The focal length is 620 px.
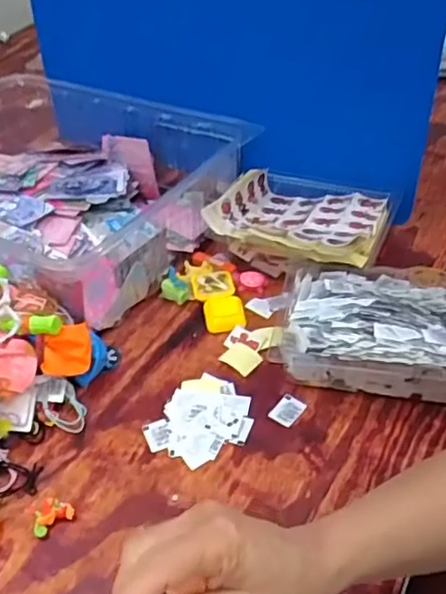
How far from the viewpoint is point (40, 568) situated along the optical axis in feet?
1.61

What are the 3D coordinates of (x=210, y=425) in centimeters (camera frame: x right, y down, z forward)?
(-1.2, 12.2, 58.3)

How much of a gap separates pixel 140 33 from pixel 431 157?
1.510 ft

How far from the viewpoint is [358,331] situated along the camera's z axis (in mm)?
574

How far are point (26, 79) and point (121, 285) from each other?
0.50 metres

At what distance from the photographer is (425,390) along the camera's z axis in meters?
0.58

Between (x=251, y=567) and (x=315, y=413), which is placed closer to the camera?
(x=251, y=567)

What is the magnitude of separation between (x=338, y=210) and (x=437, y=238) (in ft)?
0.45

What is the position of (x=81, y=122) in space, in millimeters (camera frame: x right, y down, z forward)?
(-225, -277, 988)

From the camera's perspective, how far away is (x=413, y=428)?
1.874 ft

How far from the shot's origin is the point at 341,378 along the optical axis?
0.59 metres

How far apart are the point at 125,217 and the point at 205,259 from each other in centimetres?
13.4

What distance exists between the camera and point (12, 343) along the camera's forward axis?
1.995 ft

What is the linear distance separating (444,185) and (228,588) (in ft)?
2.34

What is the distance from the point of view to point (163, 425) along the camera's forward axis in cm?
59.0

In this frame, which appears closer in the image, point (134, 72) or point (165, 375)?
point (165, 375)

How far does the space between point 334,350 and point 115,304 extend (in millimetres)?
269

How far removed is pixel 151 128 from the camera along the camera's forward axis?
0.92 metres

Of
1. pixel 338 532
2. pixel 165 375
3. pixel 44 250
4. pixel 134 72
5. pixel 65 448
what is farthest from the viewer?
pixel 134 72

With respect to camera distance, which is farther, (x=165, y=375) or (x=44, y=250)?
(x=44, y=250)

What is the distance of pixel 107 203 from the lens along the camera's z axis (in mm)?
826

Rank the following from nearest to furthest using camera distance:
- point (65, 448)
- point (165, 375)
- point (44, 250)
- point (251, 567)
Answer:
point (251, 567)
point (65, 448)
point (165, 375)
point (44, 250)

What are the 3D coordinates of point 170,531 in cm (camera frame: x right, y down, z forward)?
(-2.7, 12.2, 31.7)
